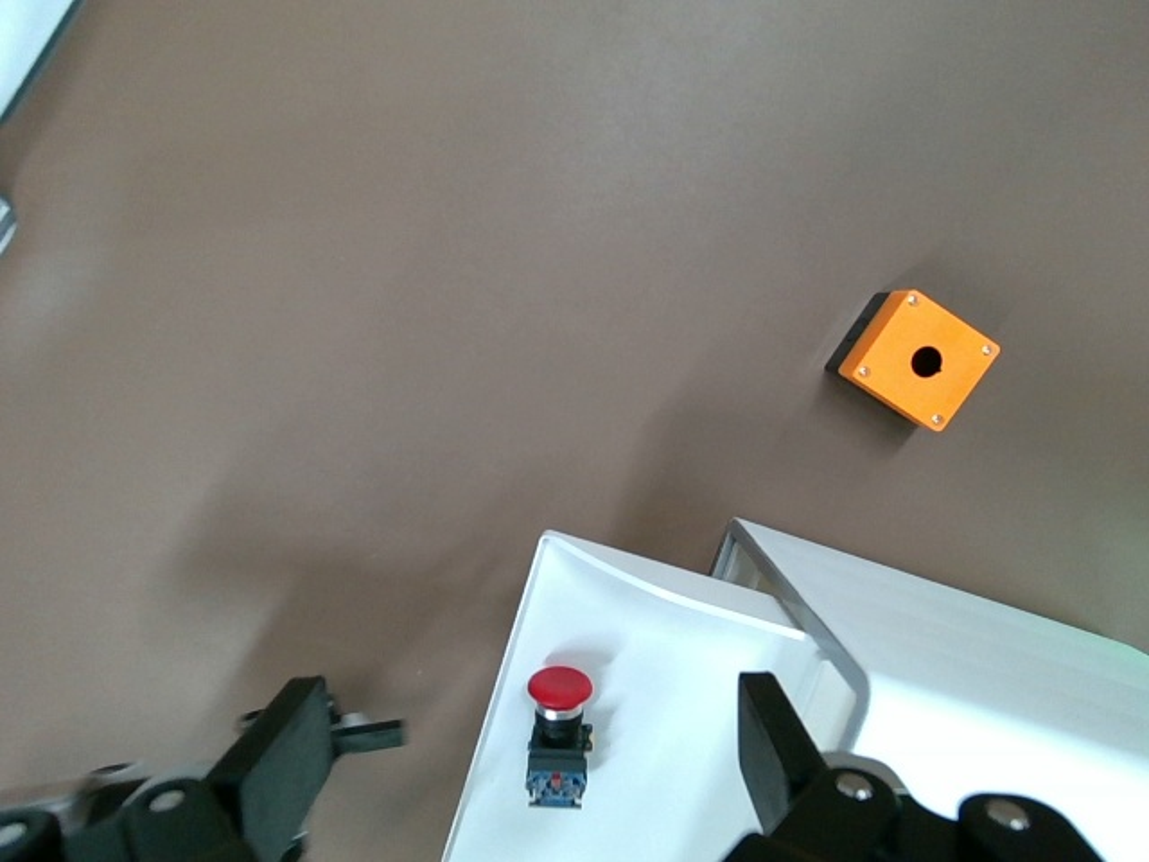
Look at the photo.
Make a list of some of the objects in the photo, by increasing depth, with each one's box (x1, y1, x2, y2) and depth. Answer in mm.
- red push button: [528, 666, 592, 713], 410 mm
- orange box: [828, 289, 1000, 431], 481 mm

